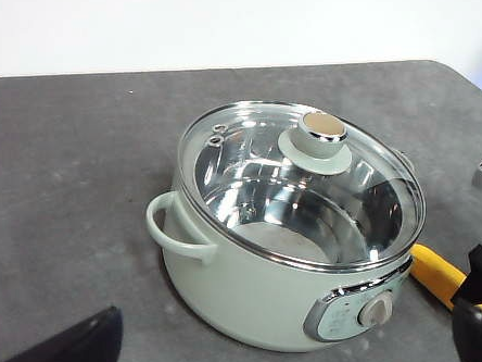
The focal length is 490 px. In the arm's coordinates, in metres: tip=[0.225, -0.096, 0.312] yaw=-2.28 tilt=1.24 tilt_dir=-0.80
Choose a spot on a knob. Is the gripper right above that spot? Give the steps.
Knob: at (375, 312)
Going straight down, the gripper lands: below the image
Gap right in the image: about 0.128 m
Gap up in the image: about 0.194 m
Image right, in the arm's axes = (cos(yaw), sin(yaw)) = (cos(-2.28), sin(-2.28)) = (-0.651, -0.759)
Image up, in the arm's axes = (-sin(yaw), cos(yaw)) = (0.759, -0.651)
Move = gap right * image right + gap up * image up = 0.128 * (-0.651, -0.759) + 0.194 * (0.759, -0.651) = (0.064, -0.223) m
Goal = tip + move = (0.225, -0.096) + (0.064, -0.223) = (0.289, -0.319) m
Distance to move = sqrt(0.064^2 + (-0.223)^2) = 0.232 m
Lined up (within 0.02 m)? 0.232 >= 0.02, so no
